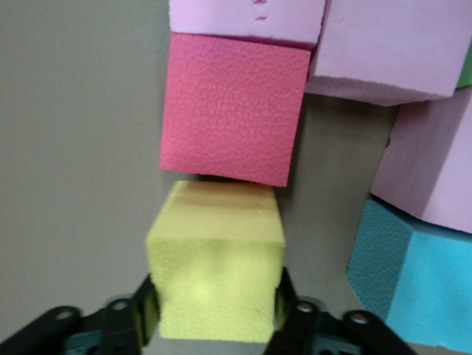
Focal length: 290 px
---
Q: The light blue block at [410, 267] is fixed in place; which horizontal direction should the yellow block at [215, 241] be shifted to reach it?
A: Right.
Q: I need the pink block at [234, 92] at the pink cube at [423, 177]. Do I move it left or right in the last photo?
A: Right.
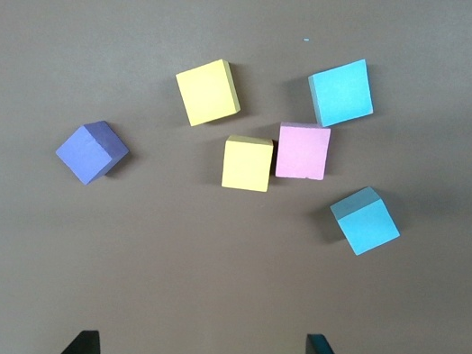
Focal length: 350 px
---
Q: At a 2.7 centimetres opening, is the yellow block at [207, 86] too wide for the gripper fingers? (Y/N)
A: Y.
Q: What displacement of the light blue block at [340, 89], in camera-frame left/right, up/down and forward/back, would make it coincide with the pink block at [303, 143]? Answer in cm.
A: 3.6 centimetres to the left, 5.7 centimetres down, 2.6 centimetres forward.
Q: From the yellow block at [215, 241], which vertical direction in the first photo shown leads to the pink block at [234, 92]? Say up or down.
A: Up.
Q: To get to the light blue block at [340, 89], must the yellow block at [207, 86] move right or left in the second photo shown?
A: Right.
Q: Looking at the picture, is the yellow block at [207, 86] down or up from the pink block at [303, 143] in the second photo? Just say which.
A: Up.
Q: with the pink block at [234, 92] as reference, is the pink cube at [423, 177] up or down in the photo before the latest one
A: Down.
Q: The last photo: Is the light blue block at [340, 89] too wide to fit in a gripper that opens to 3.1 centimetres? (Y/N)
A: Y.
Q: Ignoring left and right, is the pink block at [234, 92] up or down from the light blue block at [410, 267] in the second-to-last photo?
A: Up.
